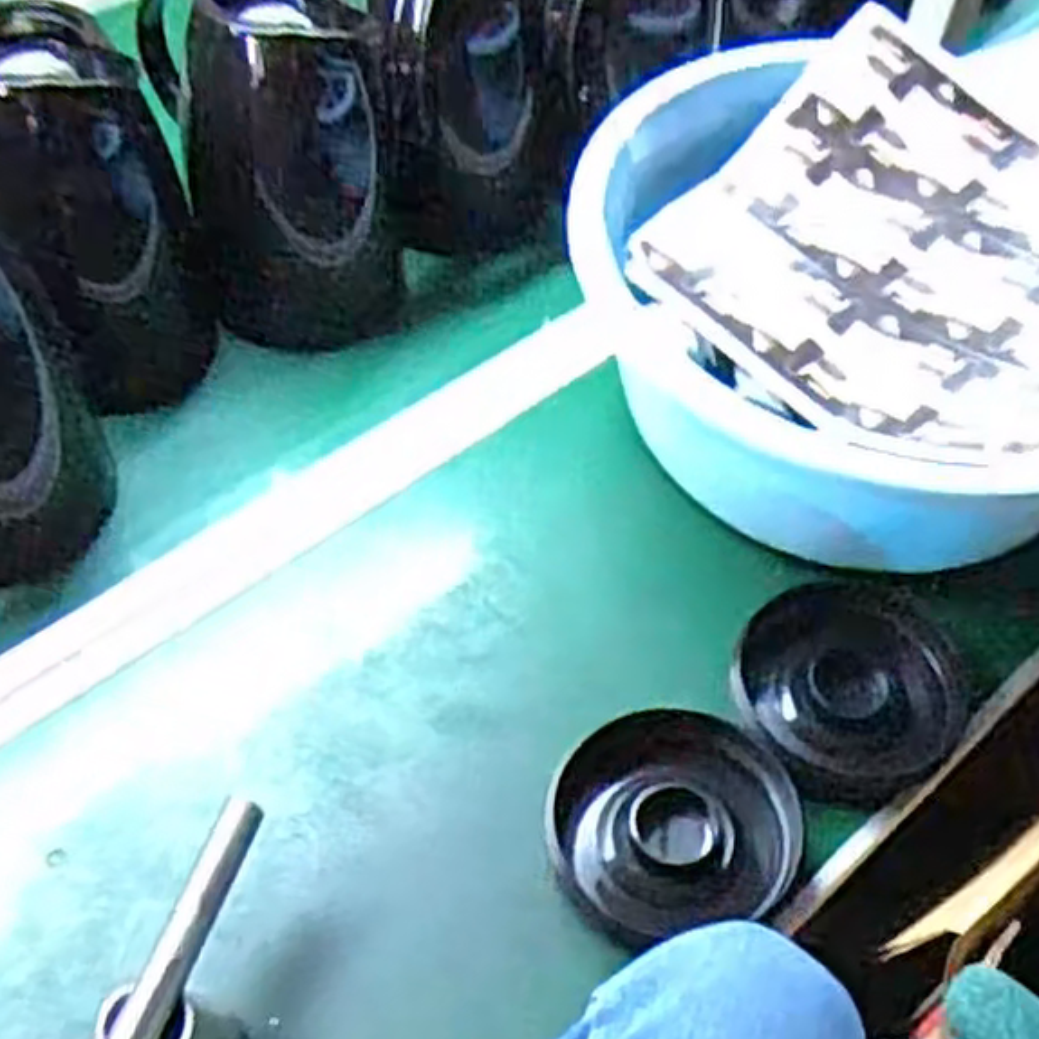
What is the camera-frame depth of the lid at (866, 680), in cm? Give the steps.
Edges: (732, 693), (973, 695)
Actual size across the view ~ 12.8 cm
Size in pixels = sqrt((973 - 732)**2 + (695 - 693)**2) = 241 px
Focal length ~ 1240 px
Distance = focal length * actual size / size in pixels = 1240 * 12.8 / 241 = 65.9 cm
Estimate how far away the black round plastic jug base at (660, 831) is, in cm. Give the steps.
Edges: (546, 827), (805, 827)
Actual size across the view ~ 12.7 cm
Size in pixels = 805 - 546 = 259 px
Distance = focal length * actual size / size in pixels = 1240 * 12.7 / 259 = 60.8 cm
